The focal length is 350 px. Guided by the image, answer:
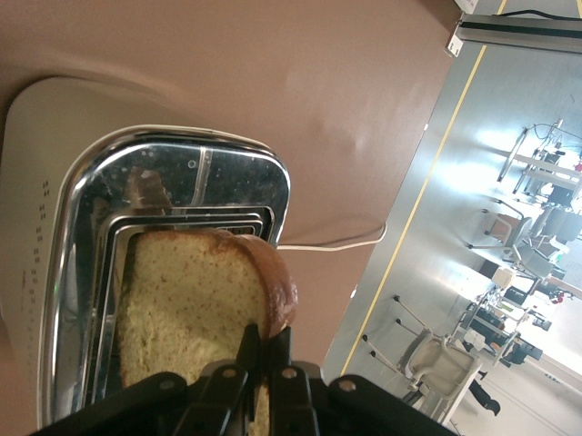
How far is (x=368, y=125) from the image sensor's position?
59.9 centimetres

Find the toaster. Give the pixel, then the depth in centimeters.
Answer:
[136, 200], 18.3 centimeters

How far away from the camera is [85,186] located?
0.166m

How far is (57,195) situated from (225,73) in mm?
259

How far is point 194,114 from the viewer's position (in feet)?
1.233

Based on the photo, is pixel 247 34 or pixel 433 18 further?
pixel 433 18

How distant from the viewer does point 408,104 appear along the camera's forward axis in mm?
654

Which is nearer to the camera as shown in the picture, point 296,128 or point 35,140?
point 35,140

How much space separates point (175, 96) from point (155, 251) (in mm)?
221

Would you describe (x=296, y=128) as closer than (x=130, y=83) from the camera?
No

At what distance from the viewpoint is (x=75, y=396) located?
0.683 feet

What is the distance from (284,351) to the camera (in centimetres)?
13.5

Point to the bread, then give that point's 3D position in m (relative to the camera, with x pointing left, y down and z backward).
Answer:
(196, 300), at (0.047, 0.039, -0.171)

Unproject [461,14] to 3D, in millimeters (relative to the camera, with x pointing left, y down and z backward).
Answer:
(-310, -378, -643)

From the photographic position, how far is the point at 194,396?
111mm

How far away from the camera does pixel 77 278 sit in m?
0.181

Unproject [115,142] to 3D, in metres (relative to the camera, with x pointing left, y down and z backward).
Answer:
(0.087, -0.038, -0.171)

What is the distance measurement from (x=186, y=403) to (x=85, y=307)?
115 mm

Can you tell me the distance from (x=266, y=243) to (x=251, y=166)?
0.073m
